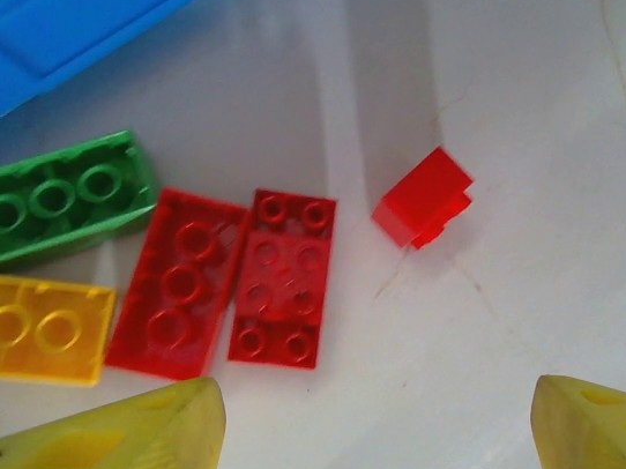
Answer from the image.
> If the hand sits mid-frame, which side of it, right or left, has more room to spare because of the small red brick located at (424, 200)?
left
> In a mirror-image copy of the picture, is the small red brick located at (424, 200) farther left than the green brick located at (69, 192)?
yes
